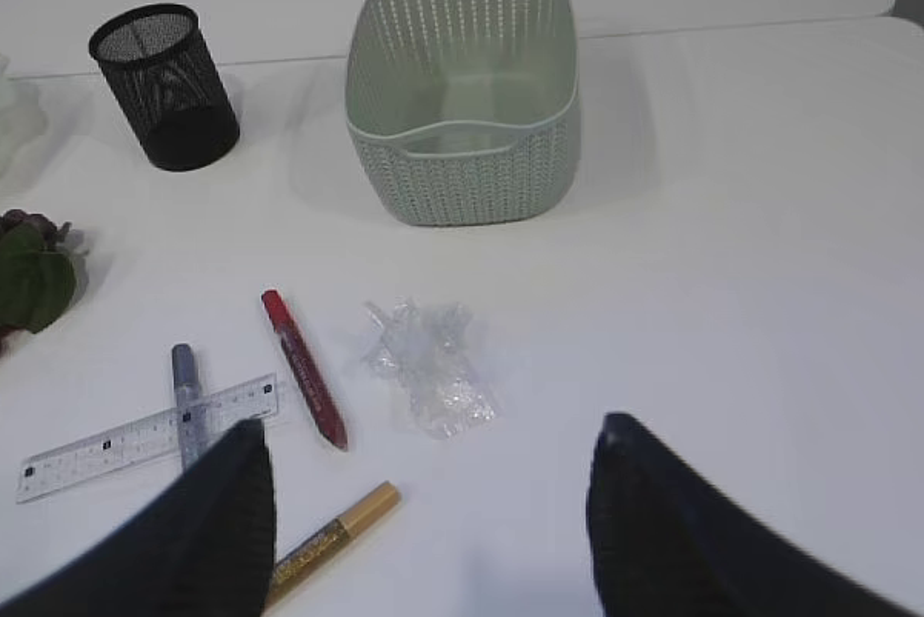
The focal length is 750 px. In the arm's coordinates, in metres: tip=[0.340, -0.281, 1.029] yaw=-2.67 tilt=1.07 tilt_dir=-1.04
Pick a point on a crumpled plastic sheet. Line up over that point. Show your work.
Crumpled plastic sheet: at (429, 365)
Where the gripper would land: below the image
Offset right in the image ~ -0.024 m
Offset up in the image ~ 0.178 m
Image right, in the arm's axes = (cos(yaw), sin(yaw)) = (cos(-2.67), sin(-2.67)) = (-0.891, -0.454)
Image up, in the arm's axes = (-sin(yaw), cos(yaw)) = (0.454, -0.891)
Move = offset right * image right + offset up * image up = -0.024 * (-0.891, -0.454) + 0.178 * (0.454, -0.891) = (0.102, -0.148) m
New position = tip + move = (0.340, -0.281) + (0.102, -0.148) = (0.442, -0.429) m
Distance to move = sqrt(0.102**2 + (-0.148)**2) = 0.180 m
Lined up before moving (within 0.02 m)? 0.180 >= 0.02, so no
